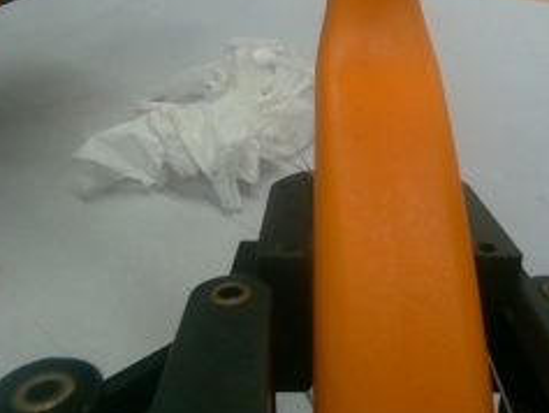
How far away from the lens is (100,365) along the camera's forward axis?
21.0cm

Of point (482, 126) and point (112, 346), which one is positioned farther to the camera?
point (482, 126)

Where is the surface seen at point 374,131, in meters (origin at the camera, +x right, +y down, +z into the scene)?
(0.017, -0.013, 0.084)

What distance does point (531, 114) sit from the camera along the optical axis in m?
0.273

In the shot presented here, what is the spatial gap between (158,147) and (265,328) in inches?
8.63

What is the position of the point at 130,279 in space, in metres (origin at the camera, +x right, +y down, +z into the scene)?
(-0.066, 0.033, 0.241)

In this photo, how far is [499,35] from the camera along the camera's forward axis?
13.47 inches

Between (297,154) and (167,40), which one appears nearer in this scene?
(297,154)

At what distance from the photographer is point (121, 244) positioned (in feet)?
0.850

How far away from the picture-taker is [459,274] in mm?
70

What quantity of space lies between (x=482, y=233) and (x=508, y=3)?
37.1 cm

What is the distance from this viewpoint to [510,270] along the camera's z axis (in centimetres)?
7.6

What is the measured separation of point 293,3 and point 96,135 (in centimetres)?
24.4

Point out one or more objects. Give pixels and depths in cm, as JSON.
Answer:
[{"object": "orange handle", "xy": [388, 196], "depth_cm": 7.8}]

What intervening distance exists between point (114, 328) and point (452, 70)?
0.252 m

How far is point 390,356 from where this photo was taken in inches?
2.57

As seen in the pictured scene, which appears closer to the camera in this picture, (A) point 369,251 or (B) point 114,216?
(A) point 369,251

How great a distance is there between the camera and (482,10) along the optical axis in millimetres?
376
